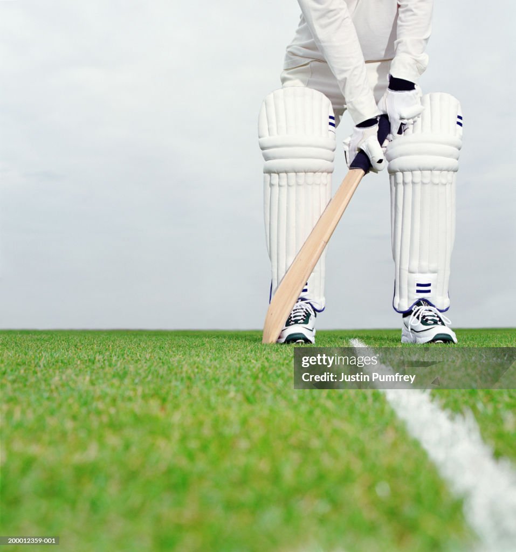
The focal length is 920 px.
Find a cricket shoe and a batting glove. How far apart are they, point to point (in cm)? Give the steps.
Cricket shoe: pixel (426, 325), depth ≈ 286.2 cm
Batting glove: pixel (400, 105), depth ≈ 284.9 cm
Difference across the image ≈ 68.6 cm
Depth difference = 286.2 - 284.9 = 1.3 cm
Straight-line distance = √(difference across the image² + depth difference²) = √(68.6² + 1.3²) = 68.6 cm
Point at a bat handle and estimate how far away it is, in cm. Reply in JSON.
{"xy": [382, 137], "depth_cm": 290.3}
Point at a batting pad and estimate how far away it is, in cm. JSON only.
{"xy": [296, 177], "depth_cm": 286.8}
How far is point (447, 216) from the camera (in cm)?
293.4
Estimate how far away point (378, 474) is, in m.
1.523
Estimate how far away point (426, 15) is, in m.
2.893
